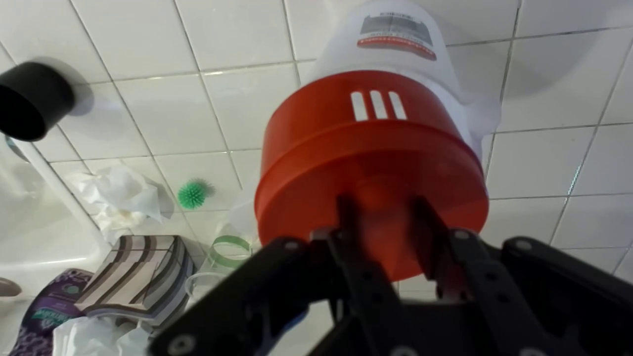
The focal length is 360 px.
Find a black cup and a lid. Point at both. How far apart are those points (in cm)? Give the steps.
Black cup: pixel (34, 101), depth: about 39.5 cm
Lid: pixel (306, 143), depth: about 15.2 cm
Offset in the image plane: about 31.2 cm
Depth offset = 39.5 - 15.2 = 24.3 cm
Distance = sqrt(offset in the image plane^2 + depth offset^2) = sqrt(31.2^2 + 24.3^2) = 39.5 cm
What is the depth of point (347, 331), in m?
0.09
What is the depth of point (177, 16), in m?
0.38
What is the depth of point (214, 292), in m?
0.10
